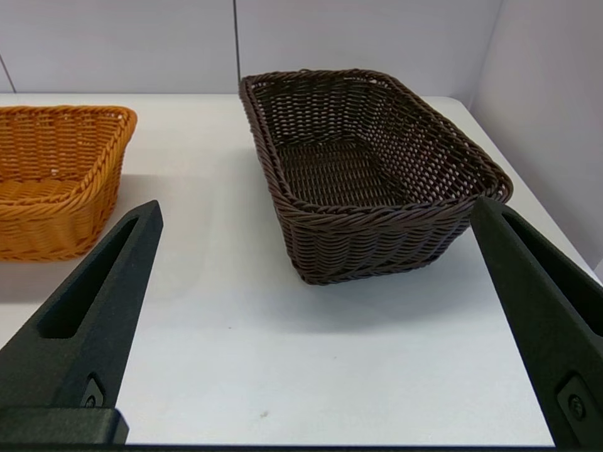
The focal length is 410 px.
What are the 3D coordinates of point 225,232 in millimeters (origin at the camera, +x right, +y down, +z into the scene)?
(-75, 7, 398)

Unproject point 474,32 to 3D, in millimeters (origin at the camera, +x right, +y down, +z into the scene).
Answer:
(258, -289, 621)

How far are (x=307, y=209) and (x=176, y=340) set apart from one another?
0.453 ft

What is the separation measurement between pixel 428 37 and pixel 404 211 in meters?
0.449

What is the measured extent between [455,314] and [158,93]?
58.6 cm

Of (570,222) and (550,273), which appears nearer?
(550,273)

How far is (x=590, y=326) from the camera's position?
0.086 metres

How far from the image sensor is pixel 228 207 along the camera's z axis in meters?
0.432

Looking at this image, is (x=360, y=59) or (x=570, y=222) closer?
(x=570, y=222)

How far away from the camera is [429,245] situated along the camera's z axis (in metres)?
0.333

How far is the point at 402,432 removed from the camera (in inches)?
9.89

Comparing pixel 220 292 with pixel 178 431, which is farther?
pixel 220 292

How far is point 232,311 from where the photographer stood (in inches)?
12.66

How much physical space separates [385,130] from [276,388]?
0.326 metres

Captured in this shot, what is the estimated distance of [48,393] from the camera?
6.3 cm

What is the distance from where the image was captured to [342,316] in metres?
0.322

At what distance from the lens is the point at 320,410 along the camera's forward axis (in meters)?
0.260

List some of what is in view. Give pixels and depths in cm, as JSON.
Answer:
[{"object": "dark brown basket", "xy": [365, 169], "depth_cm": 48.6}]
